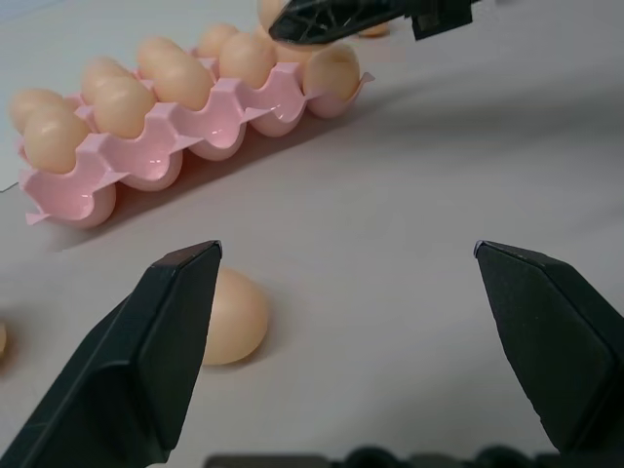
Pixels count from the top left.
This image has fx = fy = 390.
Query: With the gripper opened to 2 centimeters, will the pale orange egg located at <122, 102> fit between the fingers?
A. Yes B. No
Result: B
